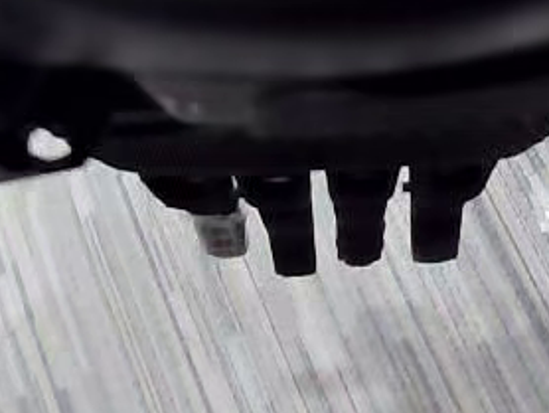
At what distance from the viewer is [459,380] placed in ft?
2.128

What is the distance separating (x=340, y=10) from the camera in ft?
0.181

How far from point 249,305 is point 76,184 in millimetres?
387

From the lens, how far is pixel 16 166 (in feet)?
0.238

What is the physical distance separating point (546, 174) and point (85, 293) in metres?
0.704

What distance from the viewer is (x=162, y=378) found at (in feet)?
2.870

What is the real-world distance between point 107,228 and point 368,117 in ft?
3.039

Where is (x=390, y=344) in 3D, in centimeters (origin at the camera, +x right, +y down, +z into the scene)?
(13.8, 16.5, 69.2)

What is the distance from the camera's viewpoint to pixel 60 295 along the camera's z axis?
101.1 centimetres

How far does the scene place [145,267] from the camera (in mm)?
906

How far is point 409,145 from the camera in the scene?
80 mm

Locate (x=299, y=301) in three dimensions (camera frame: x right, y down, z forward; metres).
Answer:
(0.033, 0.124, 0.762)

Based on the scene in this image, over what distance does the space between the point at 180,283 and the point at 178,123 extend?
806 millimetres

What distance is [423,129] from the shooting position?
0.073 meters

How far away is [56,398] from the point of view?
1.007 m

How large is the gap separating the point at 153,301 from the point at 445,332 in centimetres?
44.2

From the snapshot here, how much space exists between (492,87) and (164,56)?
0.032m

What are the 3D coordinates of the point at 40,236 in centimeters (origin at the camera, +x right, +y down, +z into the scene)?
(-40.4, 5.4, 104.3)
